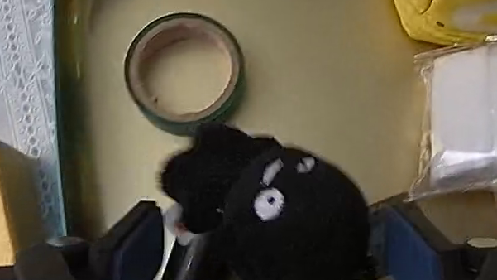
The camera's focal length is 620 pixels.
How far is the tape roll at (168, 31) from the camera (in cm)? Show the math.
Physical size: about 4.8 cm
Edge pixels: (130, 96), (239, 46)
Size in pixels = sqrt((239 - 130)^2 + (96 - 46)^2) = 120 px
Depth = focal length * physical size / size in pixels = 620 * 4.8 / 120 = 24.8 cm
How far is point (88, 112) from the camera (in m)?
0.253
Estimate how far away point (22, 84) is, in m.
0.264
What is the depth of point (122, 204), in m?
0.244
